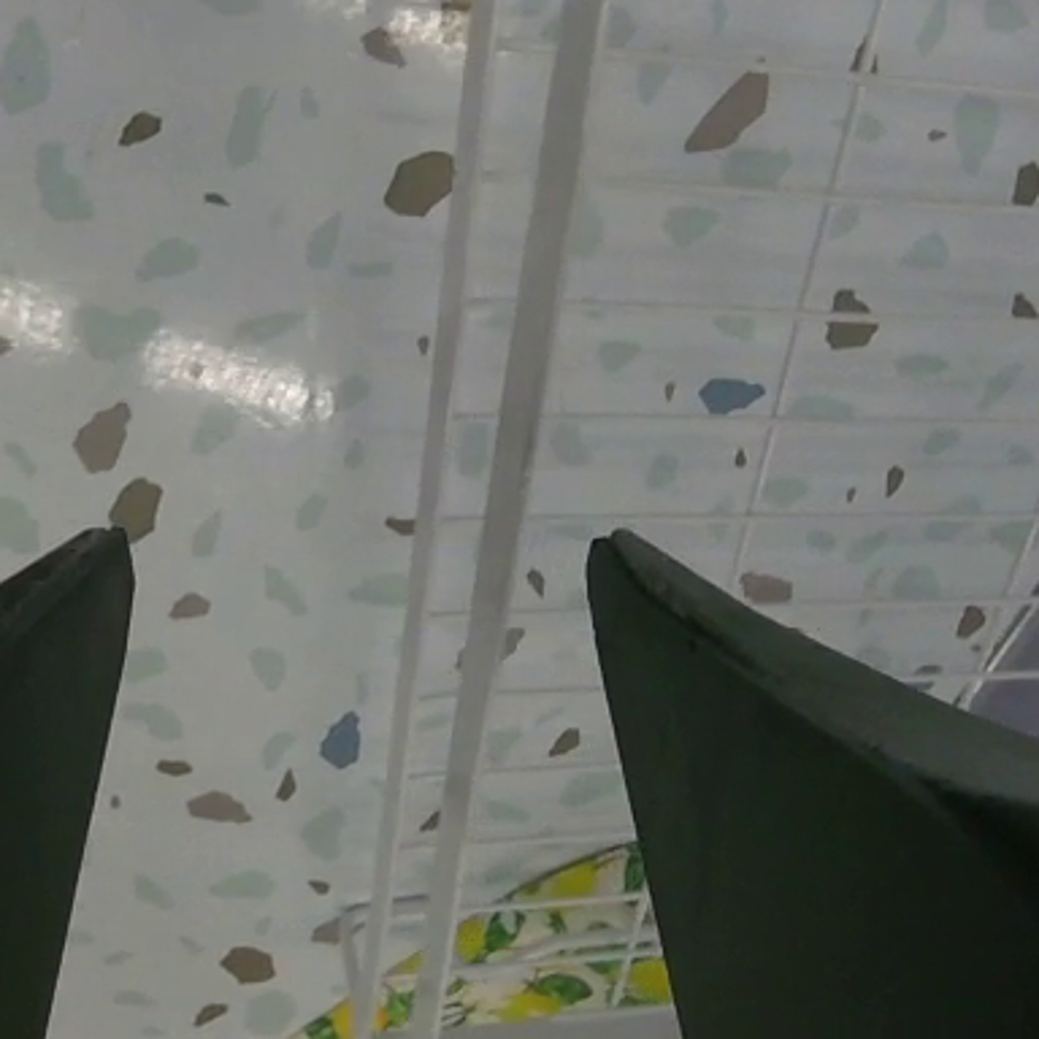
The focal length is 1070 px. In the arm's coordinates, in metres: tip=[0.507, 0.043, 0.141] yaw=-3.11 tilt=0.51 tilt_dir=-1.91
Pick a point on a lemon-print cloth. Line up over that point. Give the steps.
Lemon-print cloth: at (569, 978)
Spot straight below the gripper: (257, 286)
Error right in the image ≈ 0.100 m
Error up in the image ≈ -0.258 m
Image right, in the arm's axes = (cos(yaw), sin(yaw)) = (cos(-3.11), sin(-3.11)) = (-1.000, -0.032)
Image up, in the arm's axes = (-sin(yaw), cos(yaw)) = (0.032, -1.000)
Move = error right × image right + error up × image up = 0.100 × (-1.000, -0.032) + (-0.258) × (0.032, -1.000) = (-0.108, 0.255) m
Goal = tip + move = (0.507, 0.043) + (-0.108, 0.255) = (0.399, 0.298) m
Length of the move = √((-0.108)² + 0.255²) = 0.277 m
Lined up already (within 0.02 m)? 0.277 ≥ 0.02, so no
